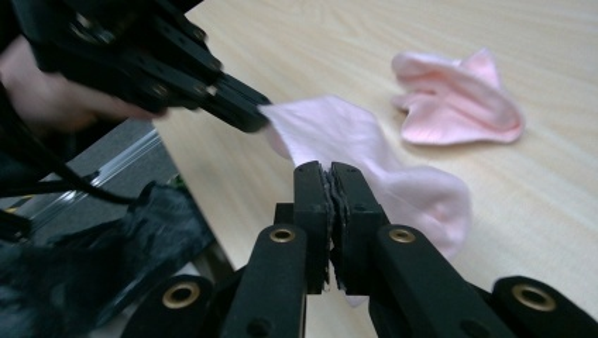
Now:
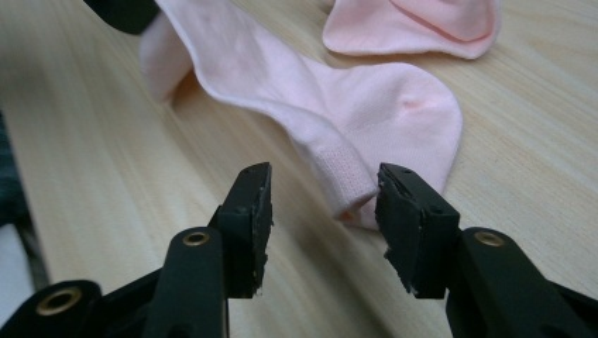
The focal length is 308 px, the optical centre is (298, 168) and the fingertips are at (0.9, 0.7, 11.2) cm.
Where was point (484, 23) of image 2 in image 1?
[514, 119]
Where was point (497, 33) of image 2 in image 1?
[524, 124]
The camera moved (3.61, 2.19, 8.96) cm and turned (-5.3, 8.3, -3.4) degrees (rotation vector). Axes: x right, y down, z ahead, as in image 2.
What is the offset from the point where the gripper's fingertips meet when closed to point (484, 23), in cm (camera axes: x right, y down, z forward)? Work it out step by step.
Same point in image 1: (514, 119)
Lens distortion: small
Corrected for the turn = (514, 119) rotated by (5.3, -8.3, 3.4) degrees = (459, 106)
Shift in y = 106 - 23 = 83 px
Pixels from centre = 106 - 168 = -62 px
Depth = (focal length * move down - pixels from centre * move ahead) / shift = (308 * 2.19 - (-62) * 8.96) / 83 = (674.52 - (-555.52)) / 83 = 1230.04 / 83 = 14.8 cm
Right of the camera: about 9.1 cm
Down from the camera: about -7.1 cm
Offset = (right, down, depth) - fingertips = (9.1, -7.1, 14.8) - (0.9, 0.7, 11.2) = (8.2, -7.8, 3.6) cm
Would closing now pinch that exact spot? no
